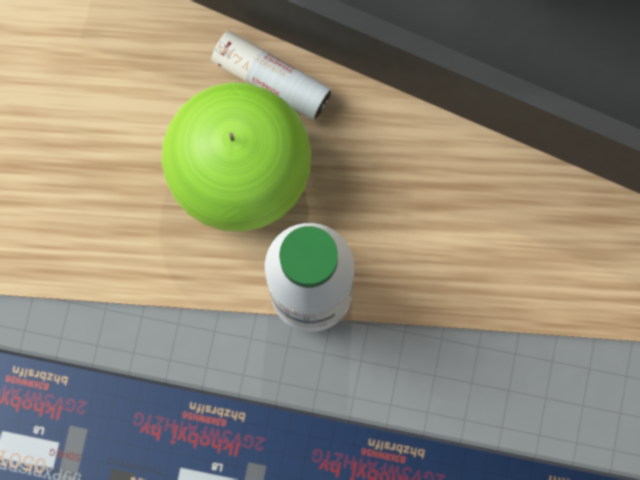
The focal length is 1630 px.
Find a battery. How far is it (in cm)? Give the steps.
Location: (271, 74)
Opposite edges: (217, 44), (325, 106)
Span in pixels = sqrt((325 - 217)^2 + (106 - 44)^2) = 125 px
True span ≈ 7.2 cm
Distance from the camera = focal length * true span / span in pixels = 1630 * 7.2 / 125 = 93.9 cm
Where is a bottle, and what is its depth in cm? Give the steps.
Location: (310, 276)
Opposite edges: (266, 277), (353, 277)
Span in pixels = 353 - 266 = 87 px
True span ≈ 4.6 cm
Distance from the camera = focal length * true span / span in pixels = 1630 * 4.6 / 87 = 86.2 cm
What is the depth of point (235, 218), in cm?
89.0
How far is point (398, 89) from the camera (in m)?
0.959
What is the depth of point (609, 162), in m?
0.915
